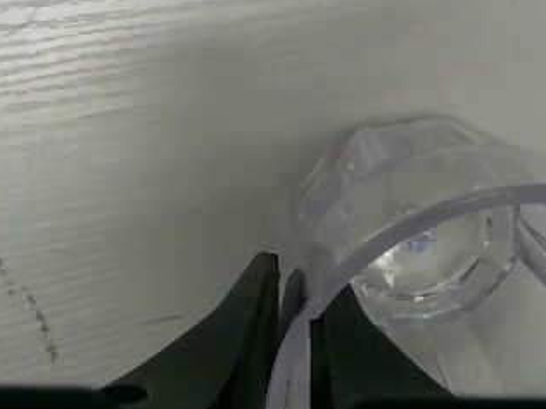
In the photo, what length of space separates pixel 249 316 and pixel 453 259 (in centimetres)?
11.5

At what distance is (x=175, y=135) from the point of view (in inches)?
7.43

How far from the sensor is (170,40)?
0.183 metres

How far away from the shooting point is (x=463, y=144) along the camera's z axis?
0.654 ft

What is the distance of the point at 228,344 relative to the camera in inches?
3.73

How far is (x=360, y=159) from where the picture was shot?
7.64 inches

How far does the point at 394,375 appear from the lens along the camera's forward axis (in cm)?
8.2

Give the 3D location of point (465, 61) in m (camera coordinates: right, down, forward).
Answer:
(0.057, -0.043, 0.197)

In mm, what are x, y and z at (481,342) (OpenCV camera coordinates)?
(66, 44, 212)

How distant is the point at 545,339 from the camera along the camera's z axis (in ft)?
0.706

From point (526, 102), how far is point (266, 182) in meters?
0.084

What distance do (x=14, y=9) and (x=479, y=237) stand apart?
0.475ft

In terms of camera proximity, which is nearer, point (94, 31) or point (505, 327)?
point (94, 31)

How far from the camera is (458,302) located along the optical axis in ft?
0.682

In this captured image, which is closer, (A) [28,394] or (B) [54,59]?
(A) [28,394]

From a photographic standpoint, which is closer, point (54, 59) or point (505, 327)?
point (54, 59)

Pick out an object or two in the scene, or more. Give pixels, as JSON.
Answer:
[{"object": "glass", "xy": [465, 245]}]
